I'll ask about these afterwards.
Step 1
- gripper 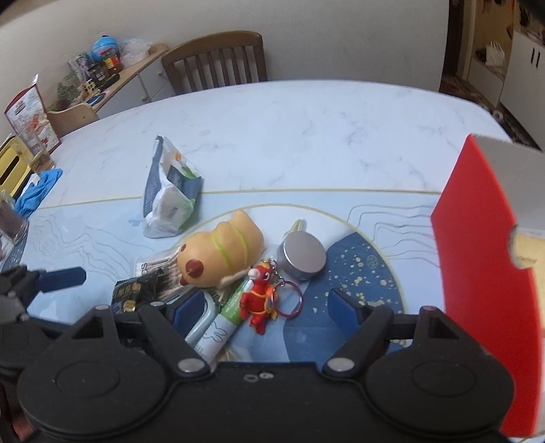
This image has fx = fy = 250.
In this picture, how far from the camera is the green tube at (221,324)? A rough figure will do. 19 centimetres
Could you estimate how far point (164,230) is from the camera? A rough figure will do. 26 centimetres
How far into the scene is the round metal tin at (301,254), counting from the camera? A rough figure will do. 20 centimetres
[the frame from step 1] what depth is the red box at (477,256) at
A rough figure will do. 13 centimetres
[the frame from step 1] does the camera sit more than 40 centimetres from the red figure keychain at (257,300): No
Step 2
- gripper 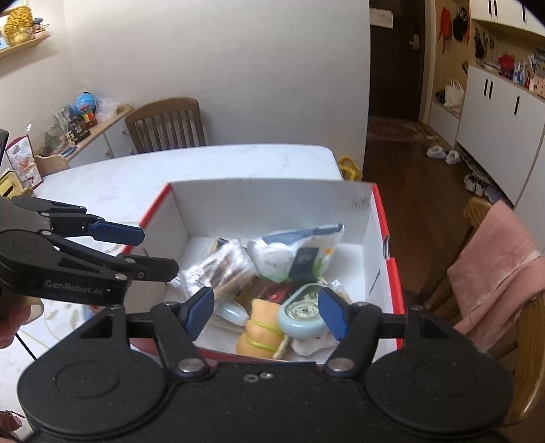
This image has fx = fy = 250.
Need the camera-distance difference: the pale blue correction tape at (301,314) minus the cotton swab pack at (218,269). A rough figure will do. -3 centimetres
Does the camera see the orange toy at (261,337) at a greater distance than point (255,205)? No
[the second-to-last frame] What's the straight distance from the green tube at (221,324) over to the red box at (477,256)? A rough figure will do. 20 centimetres
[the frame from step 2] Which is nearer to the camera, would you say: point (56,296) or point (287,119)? Point (56,296)
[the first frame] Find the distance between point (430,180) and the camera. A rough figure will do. 25 centimetres
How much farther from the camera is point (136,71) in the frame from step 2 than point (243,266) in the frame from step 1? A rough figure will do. 83 centimetres
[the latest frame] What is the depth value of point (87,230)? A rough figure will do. 17 centimetres
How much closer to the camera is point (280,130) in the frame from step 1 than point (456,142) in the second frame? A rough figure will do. 150 centimetres
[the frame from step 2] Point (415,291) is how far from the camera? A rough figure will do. 106 centimetres
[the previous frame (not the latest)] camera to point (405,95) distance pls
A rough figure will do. 37 centimetres
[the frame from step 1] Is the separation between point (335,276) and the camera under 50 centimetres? Yes
